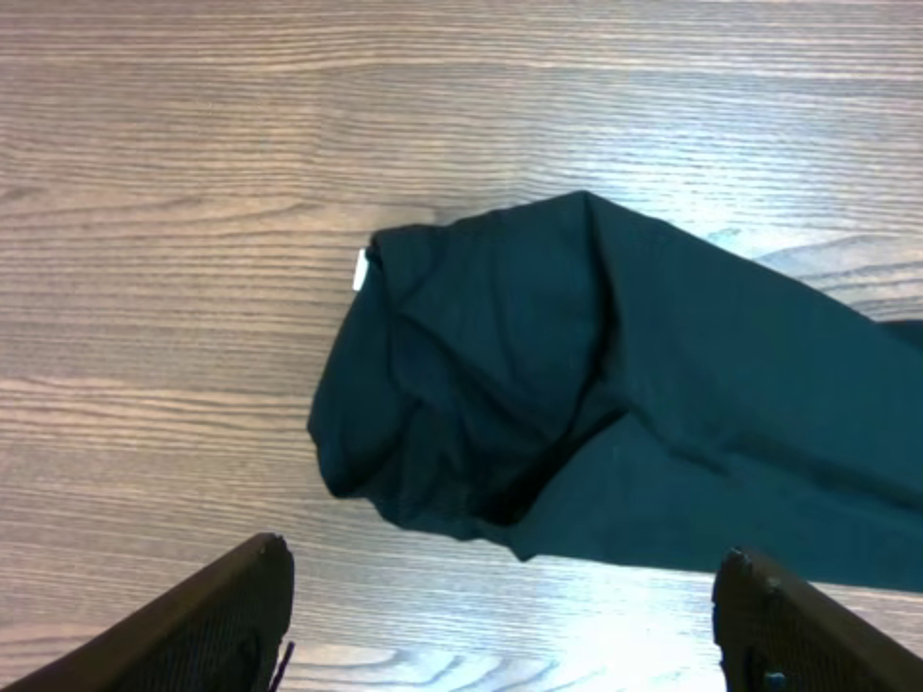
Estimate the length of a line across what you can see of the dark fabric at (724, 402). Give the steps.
Physical span ≈ 18.9 cm
Endpoints: (710, 569), (737, 258)
Apparent span = √((737 − 710)² + (569 − 258)²) = 312 px
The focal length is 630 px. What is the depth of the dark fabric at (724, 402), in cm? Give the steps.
Distance from the camera = focal length × physical span / apparent span = 630 × 18.9 / 312 = 38.2 cm
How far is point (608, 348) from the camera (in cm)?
37.0
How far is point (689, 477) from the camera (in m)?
0.376
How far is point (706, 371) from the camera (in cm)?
36.3
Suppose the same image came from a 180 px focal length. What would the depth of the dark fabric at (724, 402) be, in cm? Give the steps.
Distance from the camera = focal length × physical span / apparent span = 180 × 18.9 / 312 = 10.9 cm
